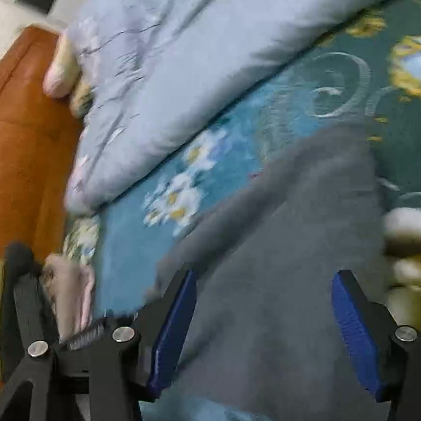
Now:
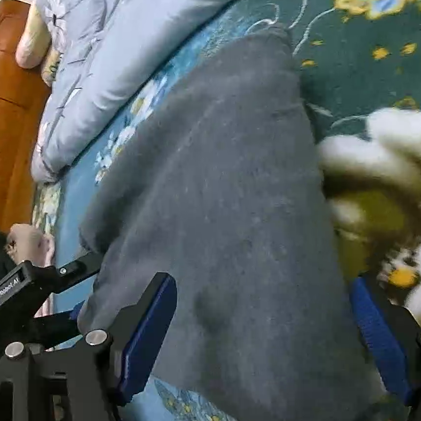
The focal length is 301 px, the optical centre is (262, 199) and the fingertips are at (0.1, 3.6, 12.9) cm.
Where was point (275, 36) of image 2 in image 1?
[357, 124]
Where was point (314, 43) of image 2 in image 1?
[378, 120]
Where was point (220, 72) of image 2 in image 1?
[312, 157]
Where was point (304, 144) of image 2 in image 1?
[377, 214]
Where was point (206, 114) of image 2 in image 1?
[298, 189]
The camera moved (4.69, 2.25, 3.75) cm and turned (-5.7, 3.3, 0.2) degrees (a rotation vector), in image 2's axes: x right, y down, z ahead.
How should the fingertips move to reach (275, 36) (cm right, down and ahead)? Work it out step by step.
Same point in image 1: (357, 124)
Lens distortion: too large to triangulate
Depth by eye ≈ 16.4 cm
Right of the camera ≈ 0.8 cm
Down from the camera ≈ -9.9 cm
Offset = (right, down, depth) - fingertips = (0.8, -9.9, 16.4) - (0.1, 3.6, 12.9) = (0.7, -13.5, 3.5) cm
Between the fingers? no
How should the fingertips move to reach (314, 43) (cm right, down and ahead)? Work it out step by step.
Same point in image 1: (378, 120)
Lens distortion: too large to triangulate
Depth by eye ≈ 19.3 cm
Right of the camera ≈ 3.7 cm
Down from the camera ≈ -11.2 cm
Offset = (right, down, depth) - fingertips = (3.7, -11.2, 19.3) - (0.1, 3.6, 12.9) = (3.6, -14.8, 6.4) cm
Between the fingers? no
